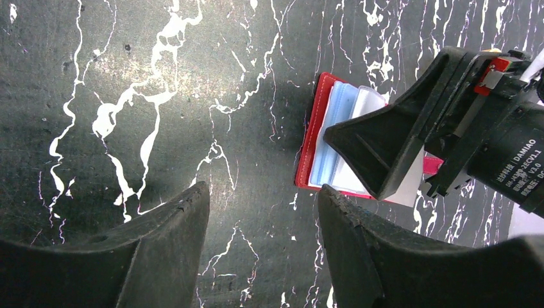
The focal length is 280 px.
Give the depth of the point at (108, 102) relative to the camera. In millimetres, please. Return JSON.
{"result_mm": 161}
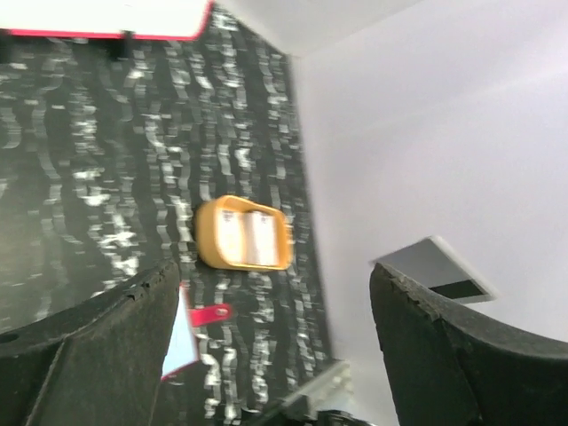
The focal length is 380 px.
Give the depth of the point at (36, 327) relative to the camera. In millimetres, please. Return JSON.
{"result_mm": 79}
